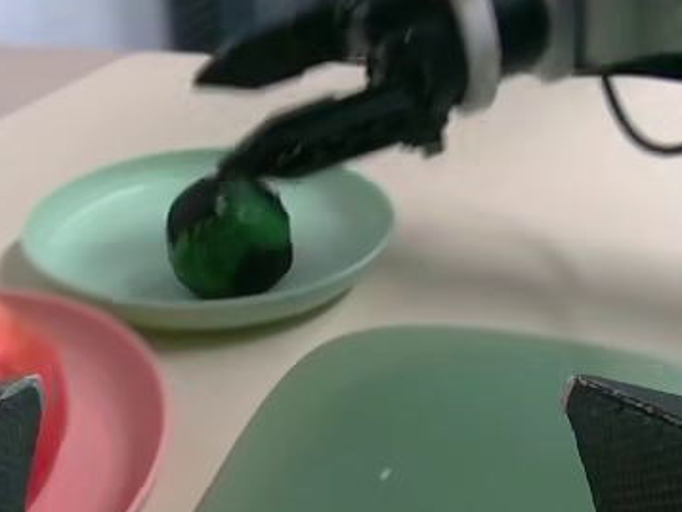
<question>How much farther off is pixel (121, 235) than pixel (459, 37)?</question>
<answer>Approximately 93 millimetres</answer>
<question>How much farther off is pixel (499, 287) than pixel (532, 27)?</question>
<answer>Approximately 56 millimetres</answer>
<question>Now find how far pixel (459, 37) is from pixel (121, 235).</question>
<answer>Approximately 203 millimetres</answer>
<question>From this vantage point, how far off is pixel (354, 400)?</question>
<answer>Approximately 290 millimetres</answer>
<question>Can you tell how far pixel (440, 0) is from the camera?</question>
<answer>Approximately 313 millimetres</answer>
<question>Could you estimate how far pixel (167, 312) is from the camera?</question>
<answer>Approximately 315 millimetres</answer>
